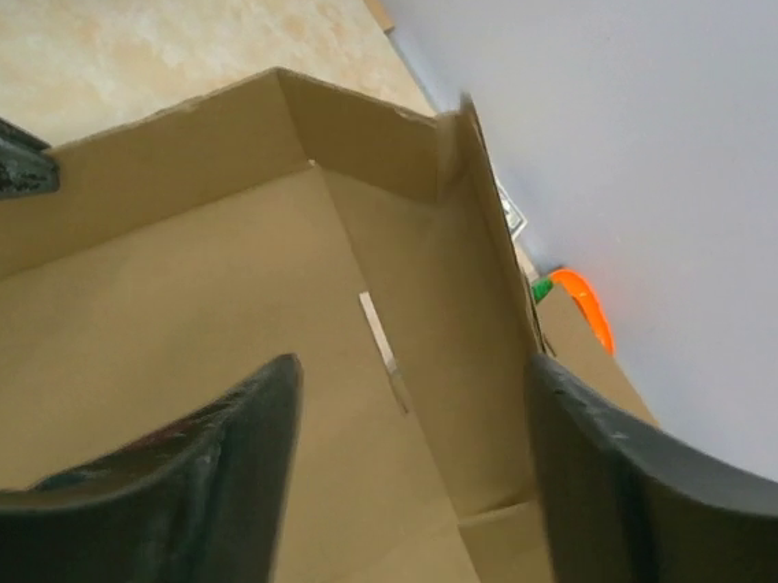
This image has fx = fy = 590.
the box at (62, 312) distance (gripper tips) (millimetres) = 168
